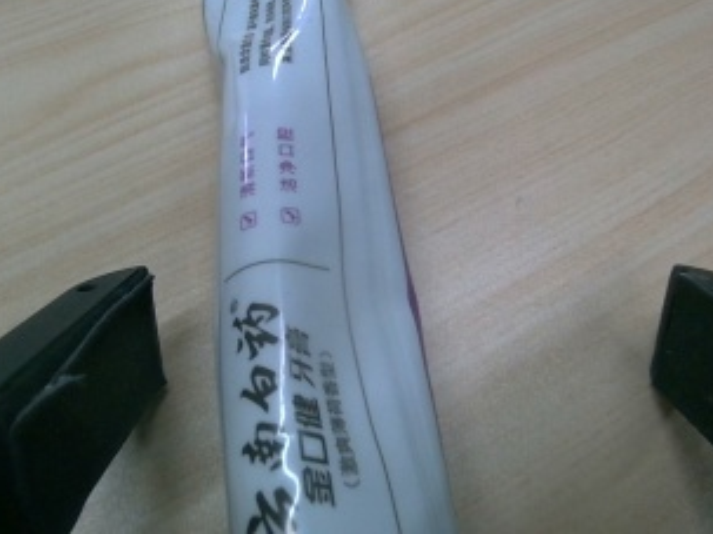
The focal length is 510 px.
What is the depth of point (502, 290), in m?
0.112
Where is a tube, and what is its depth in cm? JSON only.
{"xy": [332, 445], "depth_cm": 6.7}
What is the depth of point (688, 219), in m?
0.120
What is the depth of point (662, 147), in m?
0.129
